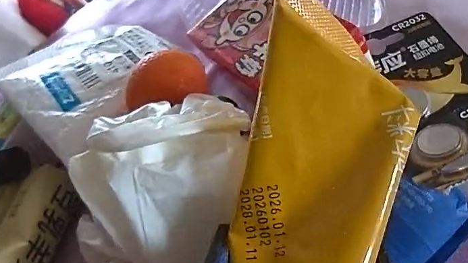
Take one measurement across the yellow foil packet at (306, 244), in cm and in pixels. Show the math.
Physical size ~ 3.8 cm
Edge pixels: (229, 230), (376, 257)
Size in pixels = sqrt((376 - 229)**2 + (257 - 230)**2) = 149 px
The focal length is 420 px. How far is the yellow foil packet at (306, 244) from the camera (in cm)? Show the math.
Depth = focal length * physical size / size in pixels = 420 * 3.8 / 149 = 10.7 cm
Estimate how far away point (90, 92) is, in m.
0.192
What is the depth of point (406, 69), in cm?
19.9
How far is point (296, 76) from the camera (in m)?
0.109
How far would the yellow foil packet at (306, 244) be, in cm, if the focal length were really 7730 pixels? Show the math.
Depth = focal length * physical size / size in pixels = 7730 * 3.8 / 149 = 197.1 cm
